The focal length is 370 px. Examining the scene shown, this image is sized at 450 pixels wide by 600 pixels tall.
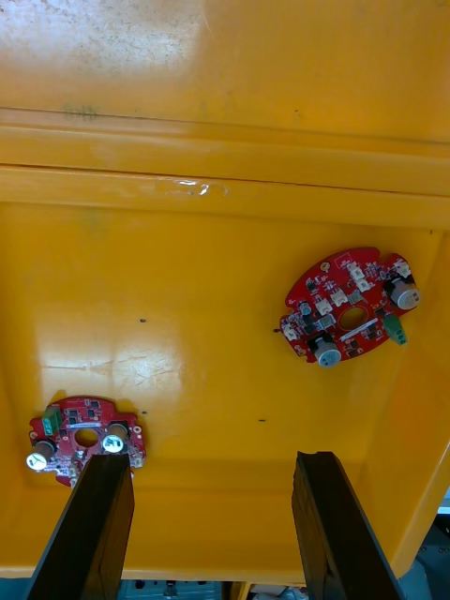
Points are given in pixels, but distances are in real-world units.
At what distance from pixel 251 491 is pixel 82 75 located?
34.9cm

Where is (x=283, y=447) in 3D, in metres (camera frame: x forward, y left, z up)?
(0.314, -0.058, -0.134)

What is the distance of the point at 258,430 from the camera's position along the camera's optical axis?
0.305 meters

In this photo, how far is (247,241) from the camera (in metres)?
0.233

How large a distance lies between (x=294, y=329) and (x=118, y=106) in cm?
17.3

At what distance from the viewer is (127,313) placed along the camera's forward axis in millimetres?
254

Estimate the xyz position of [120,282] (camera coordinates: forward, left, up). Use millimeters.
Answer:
(244, 63, 6)

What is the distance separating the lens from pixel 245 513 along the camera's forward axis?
324 mm

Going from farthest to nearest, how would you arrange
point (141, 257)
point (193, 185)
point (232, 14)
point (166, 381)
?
point (166, 381) → point (141, 257) → point (232, 14) → point (193, 185)

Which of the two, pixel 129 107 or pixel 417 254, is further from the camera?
pixel 417 254

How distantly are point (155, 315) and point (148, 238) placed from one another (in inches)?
2.17

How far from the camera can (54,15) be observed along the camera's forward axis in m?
0.182

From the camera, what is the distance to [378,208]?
0.528 feet

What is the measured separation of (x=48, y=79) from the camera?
0.194m

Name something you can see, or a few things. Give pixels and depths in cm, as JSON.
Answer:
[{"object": "yellow bin", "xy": [196, 188], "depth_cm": 15.6}]

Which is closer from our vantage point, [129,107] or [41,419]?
[129,107]

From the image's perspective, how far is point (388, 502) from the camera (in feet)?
0.945

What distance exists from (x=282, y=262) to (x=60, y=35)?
0.175 meters
